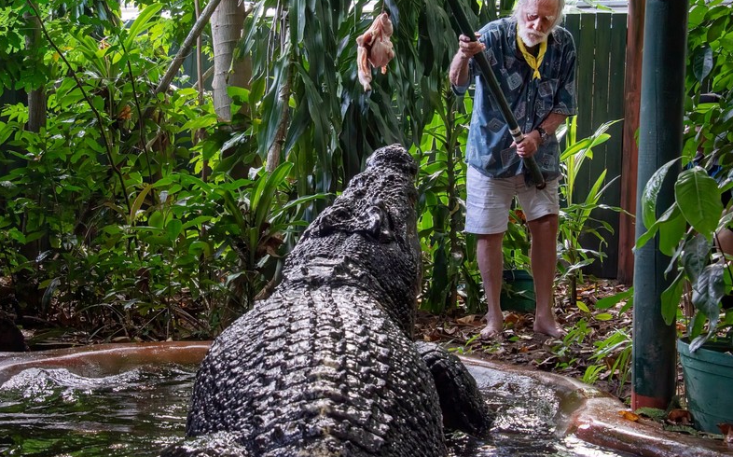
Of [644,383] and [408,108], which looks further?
[408,108]

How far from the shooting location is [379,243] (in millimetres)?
2773

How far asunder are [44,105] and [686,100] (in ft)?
13.5

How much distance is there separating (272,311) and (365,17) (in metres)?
2.77

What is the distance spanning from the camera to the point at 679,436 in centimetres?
220

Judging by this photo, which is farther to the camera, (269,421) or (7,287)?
(7,287)

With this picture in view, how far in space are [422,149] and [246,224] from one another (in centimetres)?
190

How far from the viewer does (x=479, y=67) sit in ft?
12.8

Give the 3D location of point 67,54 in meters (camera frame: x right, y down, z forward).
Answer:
(-2.07, -1.21, 5.35)

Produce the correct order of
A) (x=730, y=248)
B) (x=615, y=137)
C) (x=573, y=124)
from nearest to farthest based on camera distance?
(x=730, y=248), (x=573, y=124), (x=615, y=137)

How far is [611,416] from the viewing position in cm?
240

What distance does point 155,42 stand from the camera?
25.5ft

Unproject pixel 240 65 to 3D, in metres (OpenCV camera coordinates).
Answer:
(-0.93, -1.19, 5.64)

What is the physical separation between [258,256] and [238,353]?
233 centimetres

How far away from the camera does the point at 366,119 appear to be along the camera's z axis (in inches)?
175

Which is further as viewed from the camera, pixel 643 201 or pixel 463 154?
pixel 463 154

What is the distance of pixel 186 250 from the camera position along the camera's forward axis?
14.3ft

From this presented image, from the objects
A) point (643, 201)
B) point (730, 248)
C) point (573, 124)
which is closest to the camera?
point (643, 201)

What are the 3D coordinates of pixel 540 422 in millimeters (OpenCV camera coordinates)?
(622, 695, 2727)

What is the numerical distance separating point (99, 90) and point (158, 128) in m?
0.44

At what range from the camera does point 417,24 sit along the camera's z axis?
457 centimetres

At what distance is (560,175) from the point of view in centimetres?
449

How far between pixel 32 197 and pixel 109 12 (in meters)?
1.37
